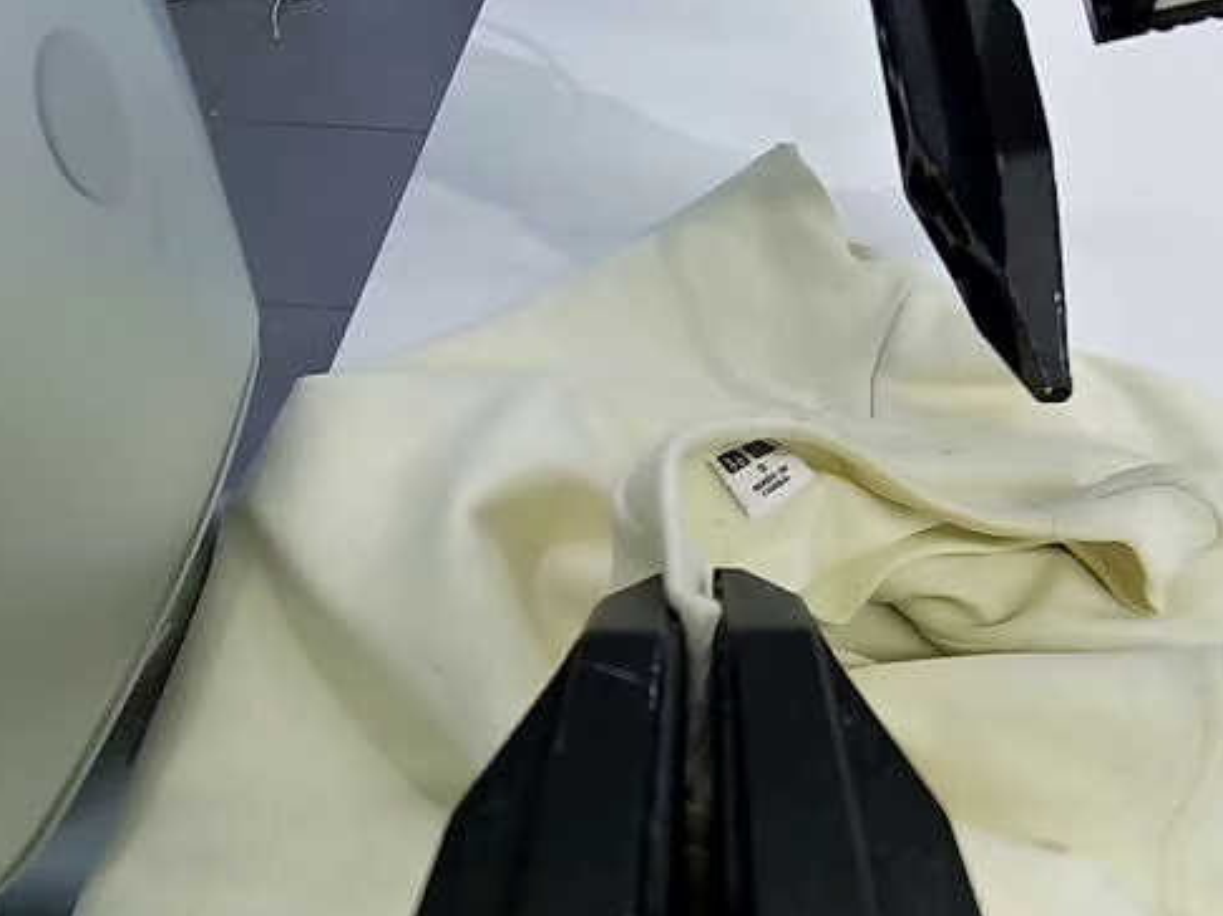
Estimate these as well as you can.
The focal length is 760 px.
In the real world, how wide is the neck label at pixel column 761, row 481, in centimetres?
1.4 cm.
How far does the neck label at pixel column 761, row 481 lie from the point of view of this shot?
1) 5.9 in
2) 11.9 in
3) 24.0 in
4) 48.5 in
1)
